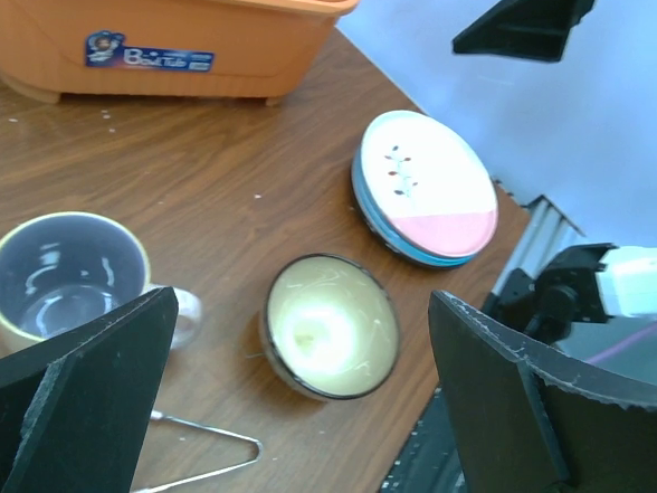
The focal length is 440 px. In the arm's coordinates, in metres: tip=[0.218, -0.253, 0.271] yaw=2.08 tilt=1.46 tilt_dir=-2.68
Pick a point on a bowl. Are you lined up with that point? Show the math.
Bowl: at (329, 319)
Where the gripper would land if lowered vertically: (181, 429)
Gap right in the picture ≈ 0.122 m
Gap up in the picture ≈ 0.107 m
Picture right, in the arm's axes = (cos(yaw), sin(yaw)) = (cos(2.08), sin(2.08)) = (-0.487, 0.873)
Picture up, in the arm's axes = (-sin(yaw), cos(yaw)) = (-0.873, -0.487)
Move = gap right · picture right + gap up · picture up = 0.122 · (-0.487, 0.873) + 0.107 · (-0.873, -0.487) = (-0.153, 0.054) m
Target = tip + move = (0.218, -0.253) + (-0.153, 0.054) = (0.065, -0.199) m
Distance to move = √((-0.153)² + 0.054²) = 0.162 m
Lined up (within 0.02 m)? 0.162 ≥ 0.02, so no
